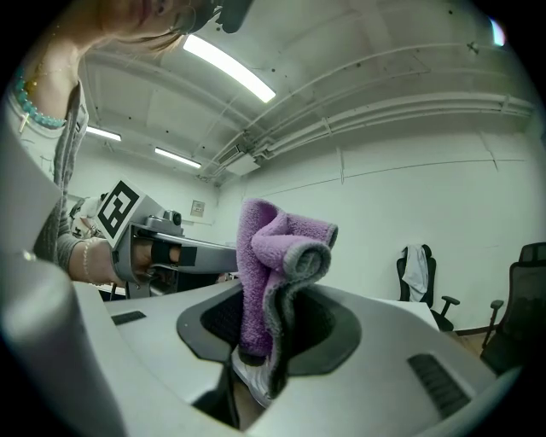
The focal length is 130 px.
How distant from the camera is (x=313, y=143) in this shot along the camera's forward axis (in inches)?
91.02

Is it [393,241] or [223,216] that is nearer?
[393,241]

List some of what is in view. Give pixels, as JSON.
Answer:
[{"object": "purple cloth", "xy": [278, 247]}]

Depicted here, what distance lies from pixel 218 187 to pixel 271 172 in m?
2.795

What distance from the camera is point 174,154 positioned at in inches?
93.69

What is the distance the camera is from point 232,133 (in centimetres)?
256.2

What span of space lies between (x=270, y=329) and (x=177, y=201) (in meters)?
4.791

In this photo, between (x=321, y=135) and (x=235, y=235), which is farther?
(x=235, y=235)

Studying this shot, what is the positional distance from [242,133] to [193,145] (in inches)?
73.74

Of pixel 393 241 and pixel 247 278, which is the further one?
pixel 393 241

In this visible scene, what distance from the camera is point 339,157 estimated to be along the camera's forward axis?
6.249ft

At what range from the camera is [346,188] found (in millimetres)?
1762

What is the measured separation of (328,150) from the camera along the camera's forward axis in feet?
6.785

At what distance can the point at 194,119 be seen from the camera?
6.771 ft

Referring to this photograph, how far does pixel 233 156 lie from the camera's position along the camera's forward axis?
2704mm

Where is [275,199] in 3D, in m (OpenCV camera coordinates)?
(0.030, -0.381, 2.698)

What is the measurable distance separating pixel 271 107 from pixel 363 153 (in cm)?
154.4

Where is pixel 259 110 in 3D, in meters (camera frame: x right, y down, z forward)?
(-0.258, -1.983, 1.993)
